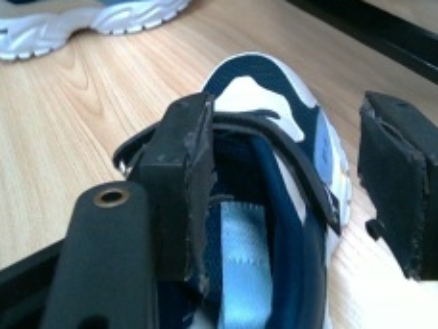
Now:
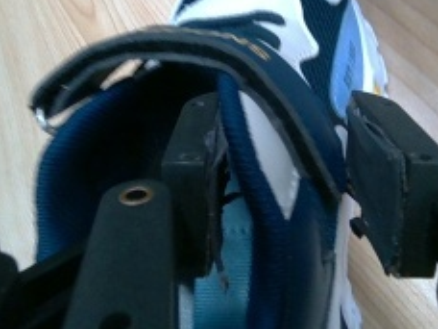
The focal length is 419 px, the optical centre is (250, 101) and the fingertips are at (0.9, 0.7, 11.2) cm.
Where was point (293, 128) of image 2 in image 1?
[300, 172]
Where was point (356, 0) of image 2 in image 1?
[323, 109]
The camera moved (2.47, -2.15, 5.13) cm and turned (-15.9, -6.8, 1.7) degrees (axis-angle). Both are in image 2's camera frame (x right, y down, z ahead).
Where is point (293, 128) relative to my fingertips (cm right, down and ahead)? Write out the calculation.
Same point in image 1: (300, 172)
Lens distortion: small
With the camera's turn undone = (300, 172) rotated by (15.9, 6.8, -1.7) degrees = (352, 53)
Disparity in y = 53 - 128 = -75 px
Pixels from centre = 53 - 101 = -48 px
Depth = (focal length · move down - pixels from centre · move ahead) / disparity = (419 · (-2.15) - (-48) · 5.13) / (-75) = (-900.85 - (-246.24)) / (-75) = -654.61 / (-75) = 8.7 cm
Right of the camera = (x - centre x) · depth / focal length = (293 - 250) · 8.7 / 419 = 0.9 cm
Down from the camera = (y - centre y) · depth / focal length = (128 - 101) · 8.7 / 419 = 0.6 cm
Offset = (right, down, depth) - fingertips = (0.9, 0.6, 8.7) - (0.9, 0.7, 11.2) = (0.0, -0.1, -2.5) cm
Would closing now pinch that exact spot? yes
